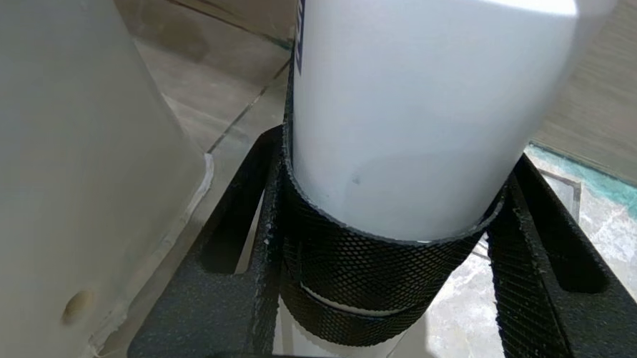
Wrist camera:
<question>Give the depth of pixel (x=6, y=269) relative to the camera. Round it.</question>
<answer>Maybe 7 inches.</answer>
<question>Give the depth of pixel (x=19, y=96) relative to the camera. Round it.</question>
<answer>Maybe 7 inches.</answer>
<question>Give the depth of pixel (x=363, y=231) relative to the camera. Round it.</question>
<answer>Maybe 3 inches.</answer>
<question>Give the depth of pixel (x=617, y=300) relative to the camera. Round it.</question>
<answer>Maybe 3 inches.</answer>
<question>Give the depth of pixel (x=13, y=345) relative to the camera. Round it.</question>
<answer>Maybe 8 inches.</answer>
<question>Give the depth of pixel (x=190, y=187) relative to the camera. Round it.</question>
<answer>Maybe 12 inches.</answer>
